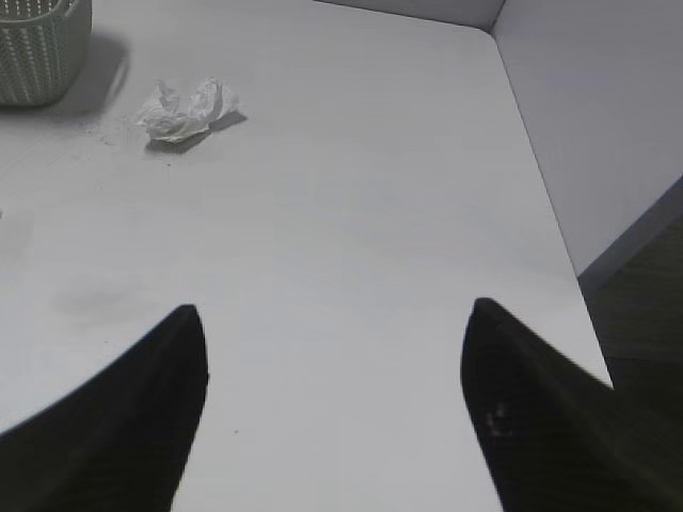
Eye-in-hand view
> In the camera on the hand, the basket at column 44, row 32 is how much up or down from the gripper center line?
Up 4.8 centimetres.
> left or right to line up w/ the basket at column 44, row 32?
Left.
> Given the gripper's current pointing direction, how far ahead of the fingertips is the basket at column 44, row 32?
Around 34.2 centimetres.
